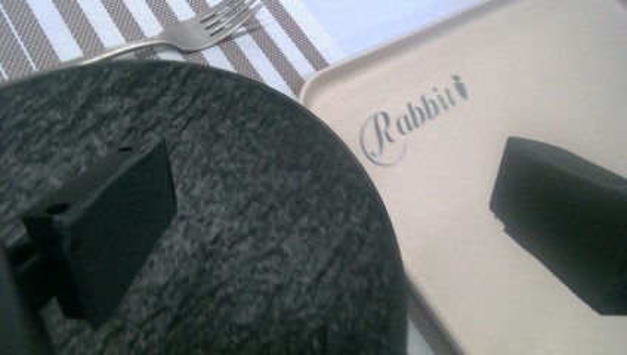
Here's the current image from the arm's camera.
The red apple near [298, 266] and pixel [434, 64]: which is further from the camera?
Not found.
